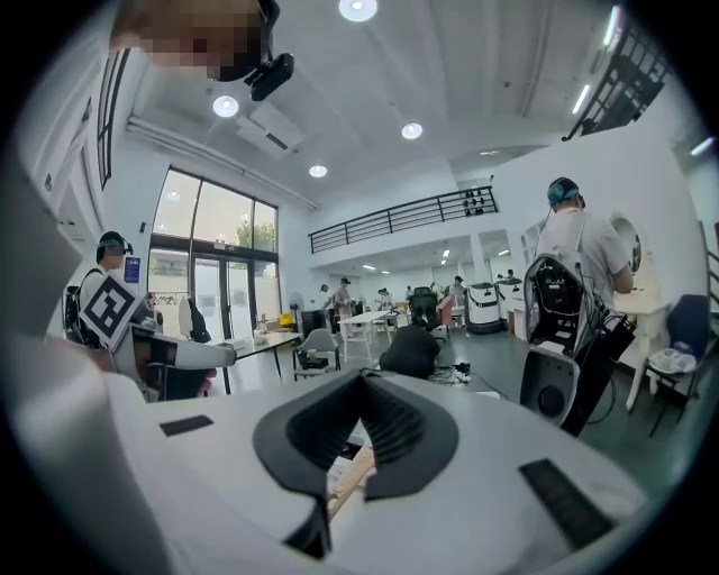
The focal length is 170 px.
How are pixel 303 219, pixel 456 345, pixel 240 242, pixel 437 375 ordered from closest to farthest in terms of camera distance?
pixel 437 375, pixel 456 345, pixel 240 242, pixel 303 219

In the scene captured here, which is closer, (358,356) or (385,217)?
(358,356)

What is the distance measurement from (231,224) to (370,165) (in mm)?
4466

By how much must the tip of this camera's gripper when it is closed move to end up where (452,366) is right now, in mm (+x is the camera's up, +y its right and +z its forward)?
(-1137, 1325, 2008)

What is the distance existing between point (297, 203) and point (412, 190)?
405.3 cm

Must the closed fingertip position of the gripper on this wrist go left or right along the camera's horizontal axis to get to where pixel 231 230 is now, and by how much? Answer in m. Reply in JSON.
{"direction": "left", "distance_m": 3.487}

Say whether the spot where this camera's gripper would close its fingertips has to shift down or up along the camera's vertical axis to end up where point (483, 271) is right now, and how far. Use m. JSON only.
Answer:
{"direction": "up", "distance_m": 0.379}

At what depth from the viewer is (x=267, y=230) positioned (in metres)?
4.931

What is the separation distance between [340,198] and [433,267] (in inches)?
162.87

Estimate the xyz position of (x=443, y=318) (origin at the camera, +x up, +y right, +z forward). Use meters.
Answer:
(-0.700, 1.680, 3.196)

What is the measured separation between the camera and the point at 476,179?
4076 mm

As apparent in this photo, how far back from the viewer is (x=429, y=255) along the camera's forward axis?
517.5 centimetres

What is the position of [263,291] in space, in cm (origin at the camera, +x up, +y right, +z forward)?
(-22.8, -294.1, 472.6)

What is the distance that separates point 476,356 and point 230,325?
17.880 ft

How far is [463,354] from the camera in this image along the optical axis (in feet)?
7.991

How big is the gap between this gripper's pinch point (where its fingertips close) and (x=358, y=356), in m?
3.237

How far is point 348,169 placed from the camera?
4.814 meters

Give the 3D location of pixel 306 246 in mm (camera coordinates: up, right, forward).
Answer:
(1389, -2007, 6023)

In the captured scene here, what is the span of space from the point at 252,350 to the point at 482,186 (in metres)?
6.284

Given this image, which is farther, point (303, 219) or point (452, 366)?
point (303, 219)

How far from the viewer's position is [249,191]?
162.47 inches

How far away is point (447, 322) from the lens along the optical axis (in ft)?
10.746

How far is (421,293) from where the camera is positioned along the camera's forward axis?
2.964 meters

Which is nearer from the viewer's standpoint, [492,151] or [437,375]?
[437,375]

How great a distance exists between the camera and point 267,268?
4932 millimetres

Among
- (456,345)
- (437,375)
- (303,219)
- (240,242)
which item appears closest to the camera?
(437,375)

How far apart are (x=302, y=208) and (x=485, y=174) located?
6.434 meters
